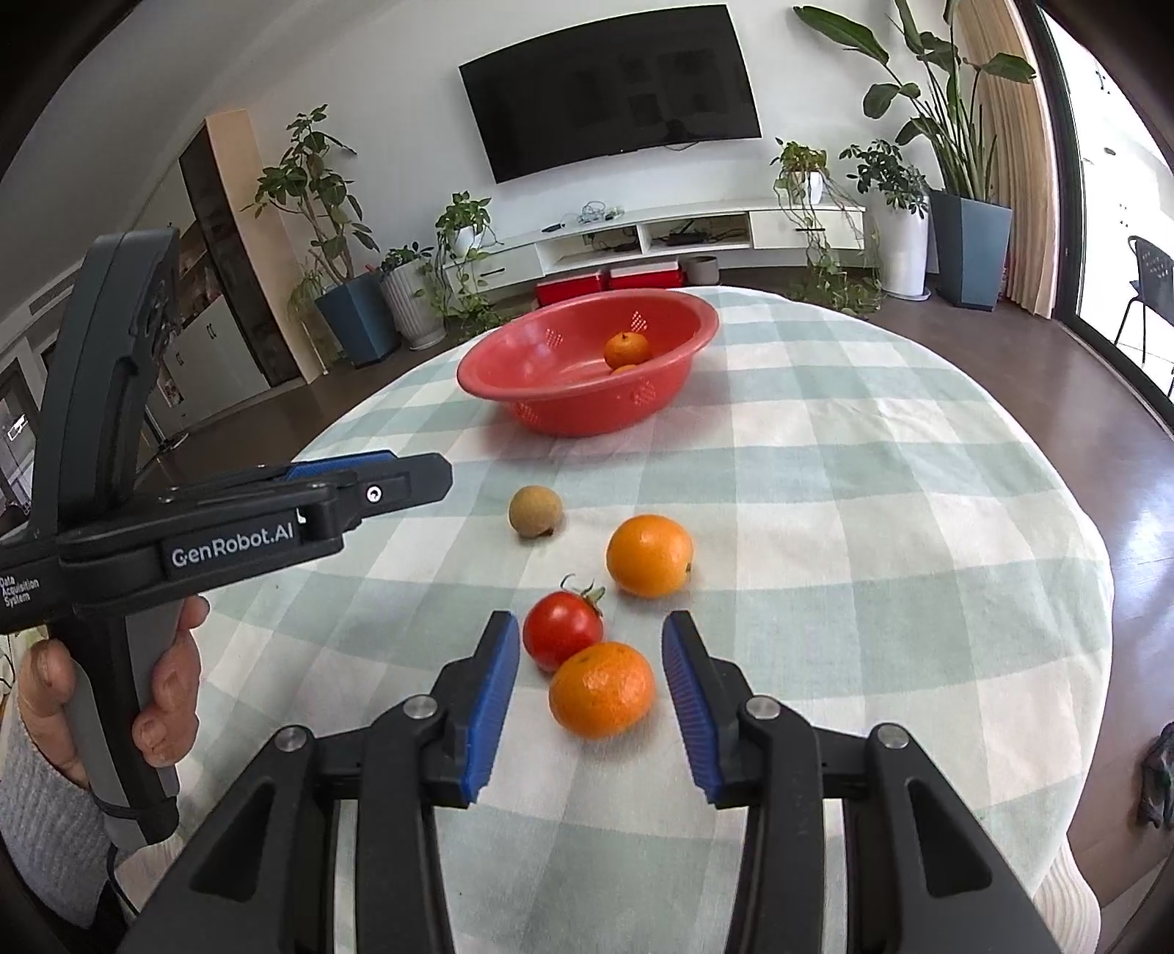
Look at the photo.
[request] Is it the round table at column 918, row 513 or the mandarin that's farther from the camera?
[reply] the round table
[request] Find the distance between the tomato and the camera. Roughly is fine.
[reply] around 17cm
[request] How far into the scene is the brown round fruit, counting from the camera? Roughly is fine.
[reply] around 23cm
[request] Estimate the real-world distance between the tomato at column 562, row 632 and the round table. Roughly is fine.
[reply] around 19cm
